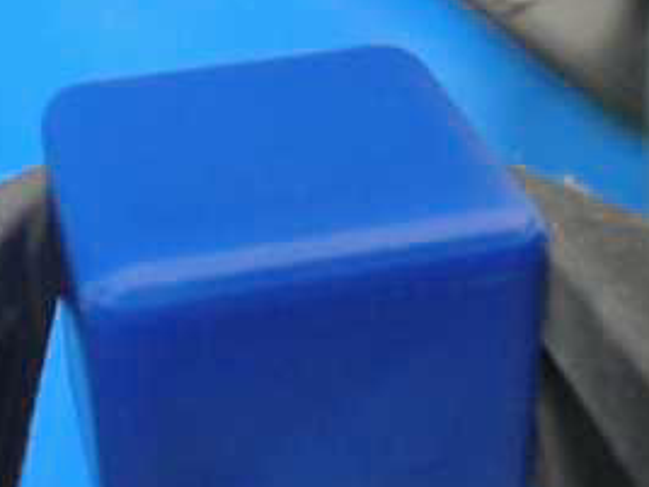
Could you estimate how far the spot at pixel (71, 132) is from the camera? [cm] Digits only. 14.7
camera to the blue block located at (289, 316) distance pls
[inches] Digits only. 5.1
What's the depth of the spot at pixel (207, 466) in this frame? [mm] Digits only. 136
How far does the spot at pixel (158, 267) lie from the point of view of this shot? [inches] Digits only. 5.0
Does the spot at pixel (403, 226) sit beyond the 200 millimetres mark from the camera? no
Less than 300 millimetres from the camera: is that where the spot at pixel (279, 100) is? yes
